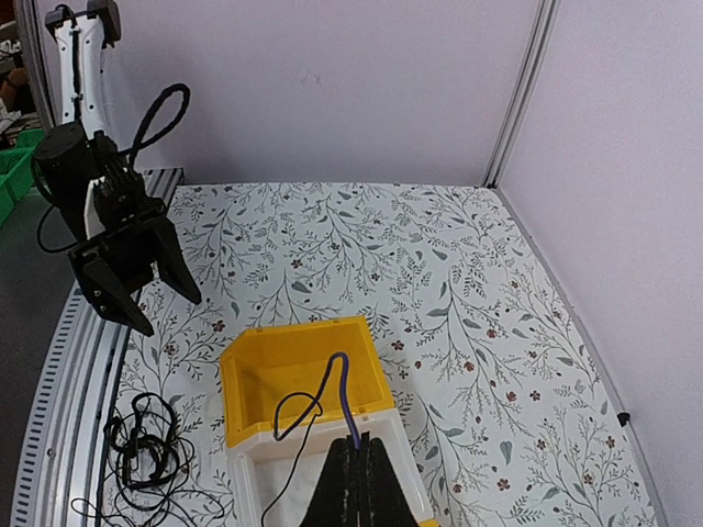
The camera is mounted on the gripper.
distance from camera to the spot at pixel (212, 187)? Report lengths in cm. Roughly 71.8 cm
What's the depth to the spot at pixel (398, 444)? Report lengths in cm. Roughly 33.1 cm
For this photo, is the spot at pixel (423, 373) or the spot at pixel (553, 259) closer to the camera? The spot at pixel (423, 373)
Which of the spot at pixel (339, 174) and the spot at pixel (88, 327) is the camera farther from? The spot at pixel (339, 174)
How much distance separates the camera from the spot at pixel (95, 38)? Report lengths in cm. Roughly 33.3 cm
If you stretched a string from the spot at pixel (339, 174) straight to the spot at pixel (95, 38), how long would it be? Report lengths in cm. Roughly 58.2 cm
